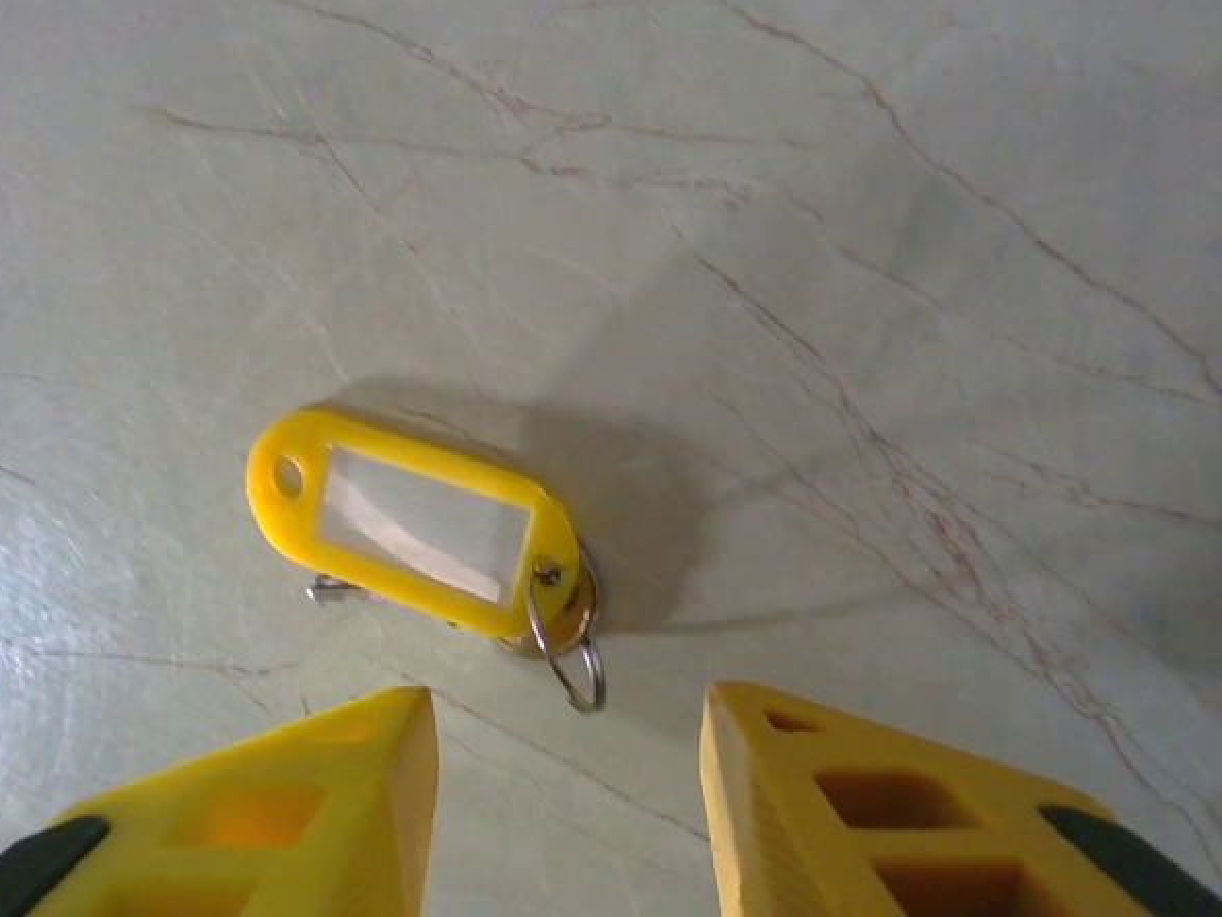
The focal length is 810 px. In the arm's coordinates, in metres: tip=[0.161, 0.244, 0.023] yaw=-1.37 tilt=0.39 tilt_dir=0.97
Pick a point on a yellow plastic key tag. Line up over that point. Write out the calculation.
Yellow plastic key tag: pixel (409, 520)
Where the gripper would land: (596, 671)
Error right in the picture ≈ -0.026 m
Error up in the picture ≈ 0.020 m
Picture right, in the arm's axes = (cos(yaw), sin(yaw)) = (cos(-1.37), sin(-1.37)) = (0.199, -0.980)
Picture up, in the arm's axes = (-sin(yaw), cos(yaw)) = (0.980, 0.199)
Move = error right × picture right + error up × picture up = -0.026 × (0.199, -0.980) + 0.020 × (0.980, 0.199) = (0.014, 0.029) m
Goal = tip + move = (0.161, 0.244) + (0.014, 0.029) = (0.175, 0.273) m
Length of the move = √(0.014² + 0.029²) = 0.032 m
Lined up before the move (within 0.02 m)? 0.032 ≥ 0.02, so no
